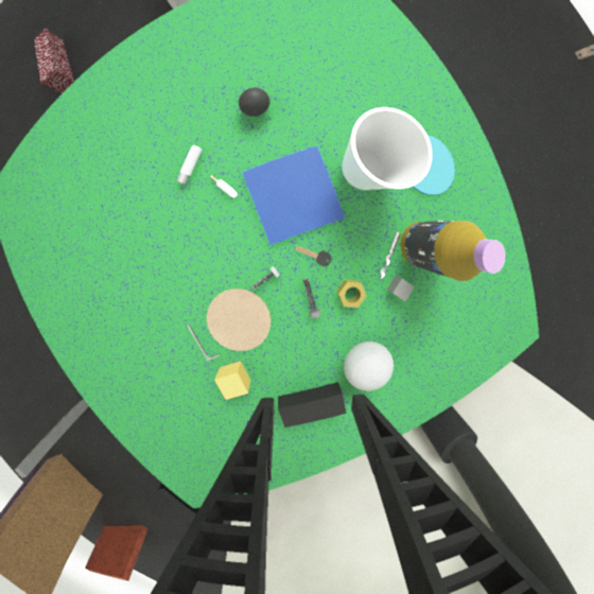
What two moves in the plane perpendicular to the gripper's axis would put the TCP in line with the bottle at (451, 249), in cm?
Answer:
14.8 cm right, 5.4 cm up.
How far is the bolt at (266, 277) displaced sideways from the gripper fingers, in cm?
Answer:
3.6 cm left.
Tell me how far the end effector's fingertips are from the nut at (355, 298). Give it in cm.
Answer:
26.1 cm.
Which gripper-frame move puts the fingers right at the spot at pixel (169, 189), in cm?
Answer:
16.6 cm left, 12.7 cm up, 25.4 cm forward.
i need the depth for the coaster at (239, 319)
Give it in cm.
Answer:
35.6 cm.
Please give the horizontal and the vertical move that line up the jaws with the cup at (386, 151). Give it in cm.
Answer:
11.1 cm right, 16.8 cm up.
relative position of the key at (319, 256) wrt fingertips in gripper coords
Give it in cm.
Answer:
3.1 cm right, 3.3 cm up, 25.1 cm forward.
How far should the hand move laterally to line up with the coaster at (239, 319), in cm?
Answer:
7.5 cm left.
